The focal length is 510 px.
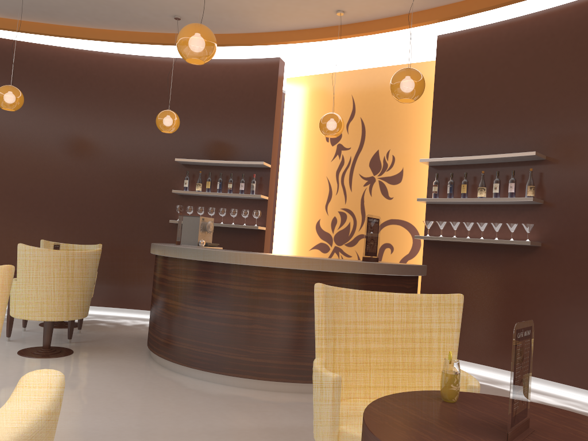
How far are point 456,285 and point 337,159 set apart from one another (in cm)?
267

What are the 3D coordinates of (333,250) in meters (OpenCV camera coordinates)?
(0.57, 0.43, 7.32)

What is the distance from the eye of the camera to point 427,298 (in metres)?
2.55

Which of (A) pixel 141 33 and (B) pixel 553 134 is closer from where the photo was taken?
(B) pixel 553 134

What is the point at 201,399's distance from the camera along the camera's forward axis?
3.77m

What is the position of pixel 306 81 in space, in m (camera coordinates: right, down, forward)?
(0.19, -2.13, 7.79)

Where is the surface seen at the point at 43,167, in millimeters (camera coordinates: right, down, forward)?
(-3580, -760, 7289)

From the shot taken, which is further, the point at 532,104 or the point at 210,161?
the point at 210,161

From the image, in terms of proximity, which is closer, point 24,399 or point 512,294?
point 24,399

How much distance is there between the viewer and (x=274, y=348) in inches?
161

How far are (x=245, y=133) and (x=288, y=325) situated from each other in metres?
3.79

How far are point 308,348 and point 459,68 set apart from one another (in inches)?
146

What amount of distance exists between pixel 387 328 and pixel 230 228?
480 cm

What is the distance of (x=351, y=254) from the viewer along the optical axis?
23.5 feet

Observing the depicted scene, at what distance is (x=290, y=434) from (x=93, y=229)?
17.0 feet

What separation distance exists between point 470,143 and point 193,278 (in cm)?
338

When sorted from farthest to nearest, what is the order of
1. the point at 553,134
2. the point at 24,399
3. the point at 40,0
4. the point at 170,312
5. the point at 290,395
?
1. the point at 40,0
2. the point at 553,134
3. the point at 170,312
4. the point at 290,395
5. the point at 24,399

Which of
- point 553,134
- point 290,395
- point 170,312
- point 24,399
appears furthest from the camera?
point 553,134

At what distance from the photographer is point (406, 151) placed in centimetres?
689

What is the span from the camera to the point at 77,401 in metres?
3.50

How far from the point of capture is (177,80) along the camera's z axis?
745 centimetres

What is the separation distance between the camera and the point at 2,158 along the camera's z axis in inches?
283

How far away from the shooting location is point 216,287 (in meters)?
4.25
